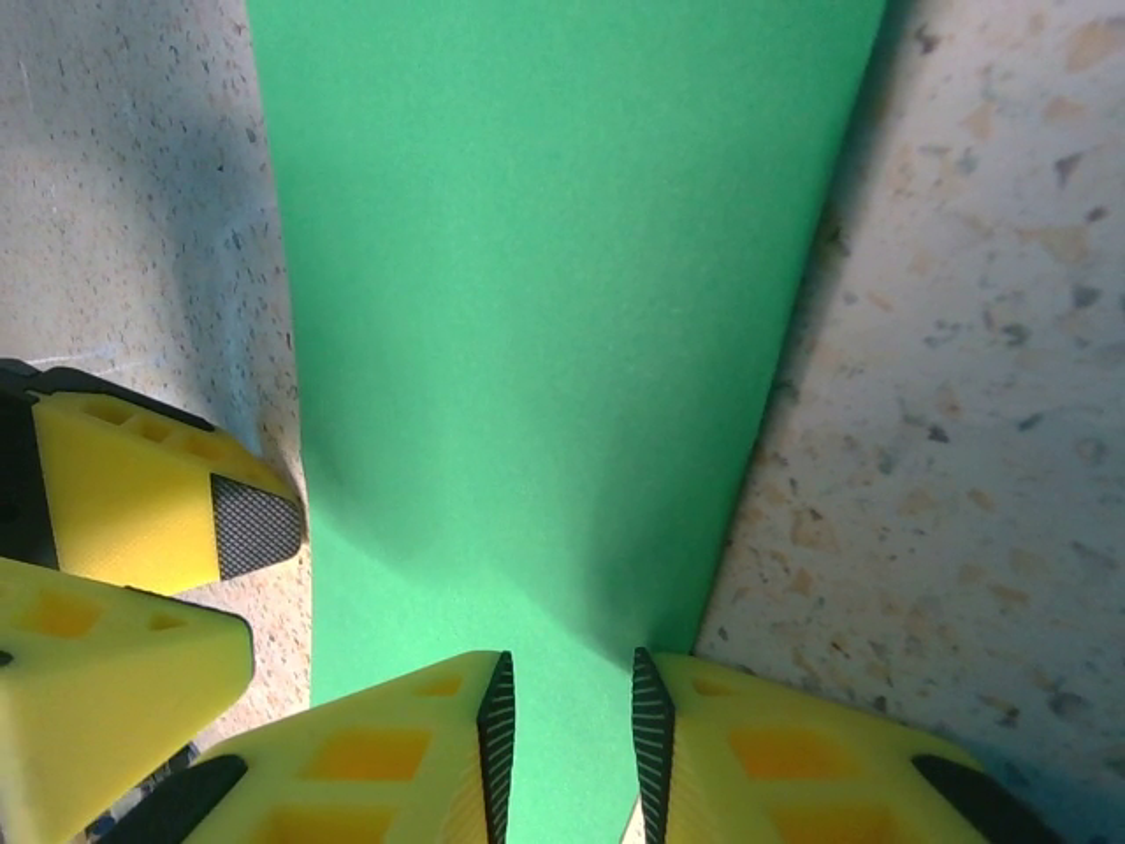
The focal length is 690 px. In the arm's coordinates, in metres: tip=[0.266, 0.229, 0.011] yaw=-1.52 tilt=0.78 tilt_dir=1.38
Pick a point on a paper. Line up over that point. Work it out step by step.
Paper: at (545, 299)
Going straight down, the gripper lands at: (612, 659)
Offset right in the image ≈ -0.010 m
Offset up in the image ≈ 0.051 m
Image right, in the arm's axes = (cos(yaw), sin(yaw)) = (cos(-1.52), sin(-1.52)) = (0.051, -0.999)
Image up, in the arm's axes = (-sin(yaw), cos(yaw)) = (0.999, 0.051)
Move = offset right × image right + offset up × image up = -0.010 × (0.051, -0.999) + 0.051 × (0.999, 0.051) = (0.050, 0.013) m
Goal = tip + move = (0.266, 0.229) + (0.050, 0.013) = (0.316, 0.242) m
Length of the move = √(0.050² + 0.013²) = 0.052 m
Lined up already (within 0.02 m)? 0.052 ≥ 0.02, so no
